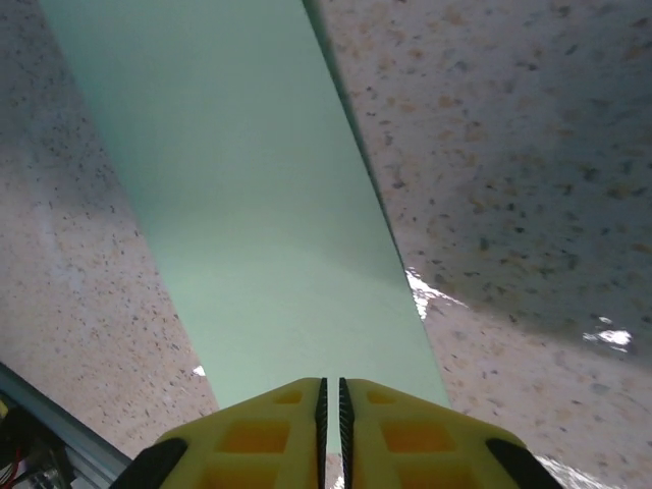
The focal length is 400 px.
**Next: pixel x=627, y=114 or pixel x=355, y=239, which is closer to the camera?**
Pixel x=627, y=114.

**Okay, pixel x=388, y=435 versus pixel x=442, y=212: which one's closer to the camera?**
Pixel x=388, y=435.

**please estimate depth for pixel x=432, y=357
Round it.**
About 5 inches.

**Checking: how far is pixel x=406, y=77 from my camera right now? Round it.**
About 4 inches.

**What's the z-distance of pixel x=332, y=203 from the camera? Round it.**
About 5 inches.

